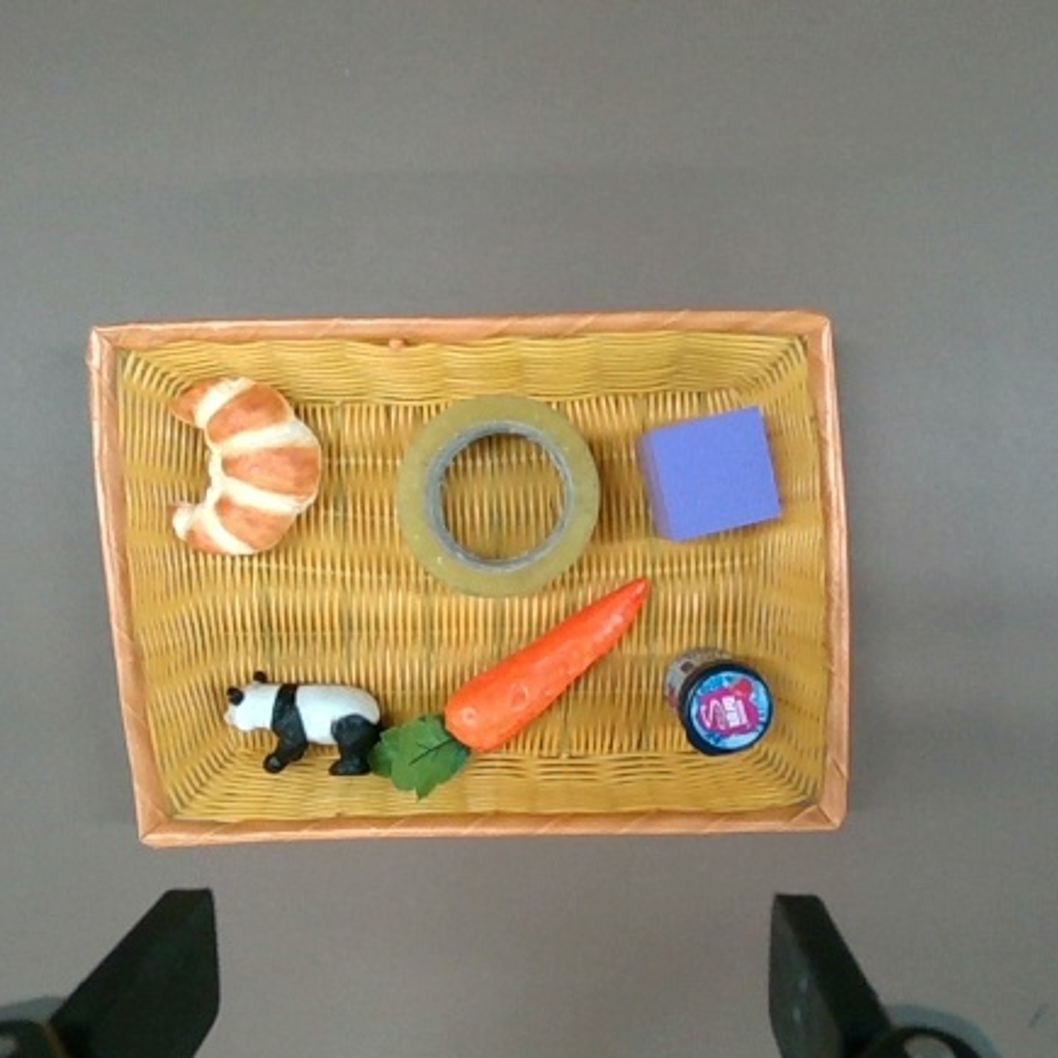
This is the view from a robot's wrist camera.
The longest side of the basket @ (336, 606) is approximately 39.8 centimetres.
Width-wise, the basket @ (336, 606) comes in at 27.7 centimetres.
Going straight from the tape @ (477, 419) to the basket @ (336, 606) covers 14.6 centimetres.
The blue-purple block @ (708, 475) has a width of 6.6 centimetres.
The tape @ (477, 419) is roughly 11.1 centimetres across.
